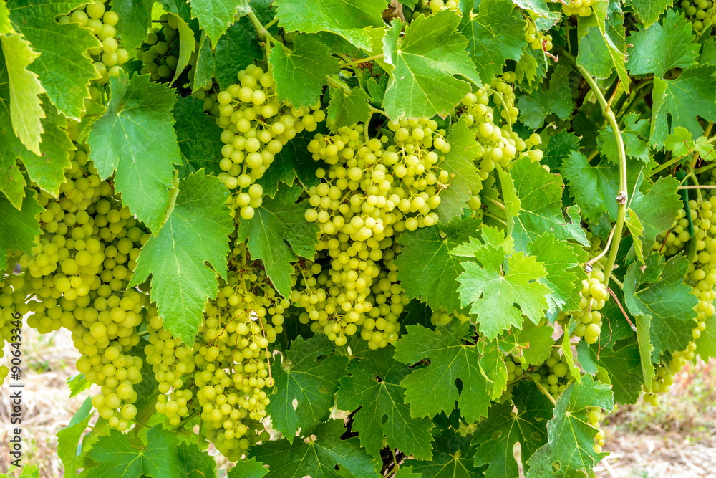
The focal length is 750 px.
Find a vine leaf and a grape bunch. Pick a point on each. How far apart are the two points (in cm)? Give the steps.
Vine leaf: at (187, 254), depth ~ 71.7 cm
Grape bunch: at (90, 284), depth ~ 75.5 cm
Offset in the image plane ~ 11.1 cm
Depth offset = 75.5 - 71.7 = 3.8 cm
Distance = sqrt(offset in the image plane**2 + depth offset**2) = sqrt(11.1**2 + 3.8**2) = 11.7 cm
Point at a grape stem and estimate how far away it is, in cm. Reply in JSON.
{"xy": [623, 169], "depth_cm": 94.7}
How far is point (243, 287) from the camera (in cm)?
81.4
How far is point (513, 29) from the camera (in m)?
0.817
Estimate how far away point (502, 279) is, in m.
0.785
